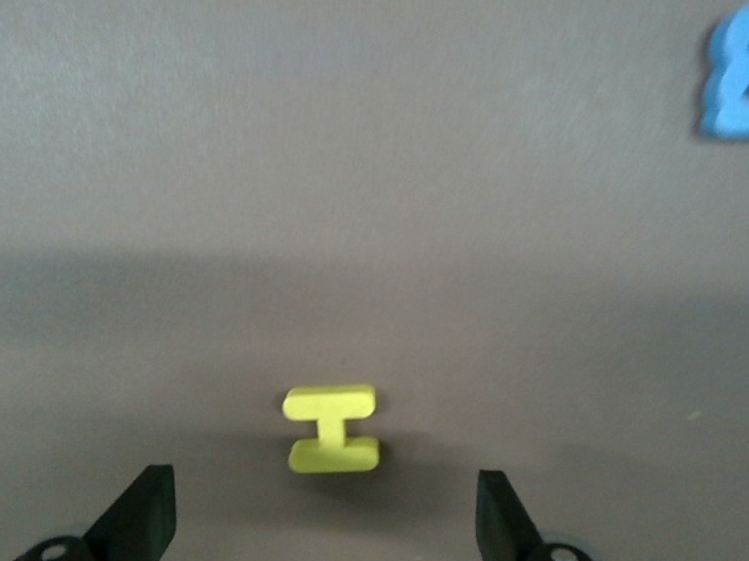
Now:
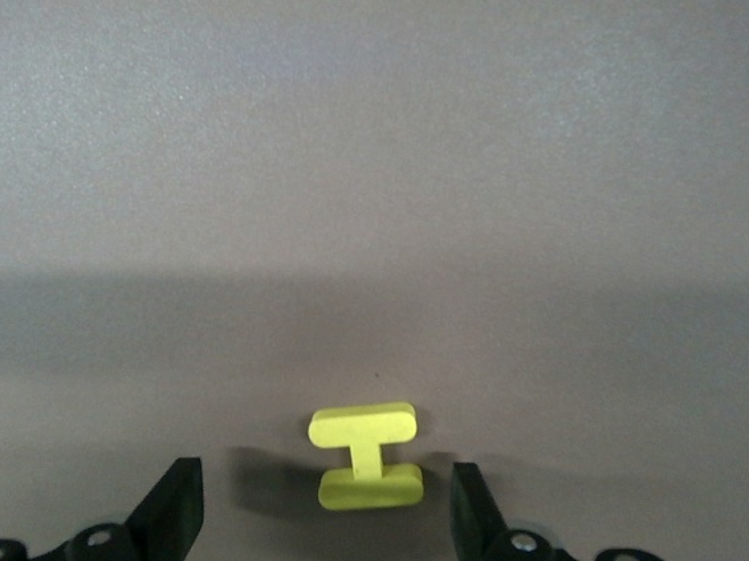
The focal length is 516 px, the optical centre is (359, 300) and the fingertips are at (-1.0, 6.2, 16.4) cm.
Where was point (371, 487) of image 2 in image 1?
[334, 455]
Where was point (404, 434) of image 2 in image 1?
[364, 411]
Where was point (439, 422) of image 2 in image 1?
[395, 403]
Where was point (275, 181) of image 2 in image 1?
[267, 177]
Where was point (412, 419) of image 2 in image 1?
[372, 399]
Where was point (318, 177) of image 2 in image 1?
[313, 170]
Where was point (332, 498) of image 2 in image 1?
[300, 463]
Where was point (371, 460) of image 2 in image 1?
[335, 432]
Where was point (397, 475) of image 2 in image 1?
[357, 445]
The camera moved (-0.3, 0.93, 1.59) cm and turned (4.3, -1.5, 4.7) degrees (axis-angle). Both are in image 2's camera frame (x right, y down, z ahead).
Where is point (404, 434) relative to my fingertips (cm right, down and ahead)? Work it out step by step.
In image 1: (364, 411)
Lens distortion: small
With the camera's turn undone = (364, 411) rotated by (-4.3, 1.5, -4.7) degrees = (389, 451)
Shift in y = 451 − 434 = 17 px
Pixels from centre = 451 − 300 = 151 px
Depth = (focal length × move down − pixels from centre × move ahead) ÷ shift = (516 × 0.93 − 151 × 1.59) ÷ 17 = (479.88 − 240.09) ÷ 17 = 239.79 ÷ 17 = 14.1 cm
Right of the camera = (x − centre x) × depth ÷ focal length = (404 − 359) × 14.1 ÷ 516 = 1.2 cm
Down from the camera = (y − centre y) × depth ÷ focal length = (434 − 300) × 14.1 ÷ 516 = 3.7 cm
From the fingertips = (right, down, depth) − fingertips = (1.2, 3.7, 14.1) − (-1.0, 6.2, 16.4) = (2.2, -2.5, -2.3) cm
Between the fingers? no
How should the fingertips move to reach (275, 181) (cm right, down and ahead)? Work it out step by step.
In image 1: (267, 177)
Lens distortion: small
With the camera's turn undone = (267, 177) rotated by (-4.3, 1.5, -4.7) degrees = (274, 225)
Shift in y = 225 − 181 = 44 px
Pixels from centre = 225 − 300 = -75 px
Depth = (focal length × move down − pixels from centre × move ahead) ÷ shift = (516 × 0.93 − (-75) × 1.59) ÷ 44 = (479.88 − (-119.25)) ÷ 44 = 599.13 ÷ 44 = 13.6 cm
Right of the camera = (x − centre x) × depth ÷ focal length = (275 − 359) × 13.6 ÷ 516 = -2.2 cm
Down from the camera = (y − centre y) × depth ÷ focal length = (181 − 300) × 13.6 ÷ 516 = -3.1 cm
From the fingertips = (right, down, depth) − fingertips = (-2.2, -3.1, 13.6) − (-1.0, 6.2, 16.4) = (-1.2, -9.3, -2.8) cm
Between the fingers? no
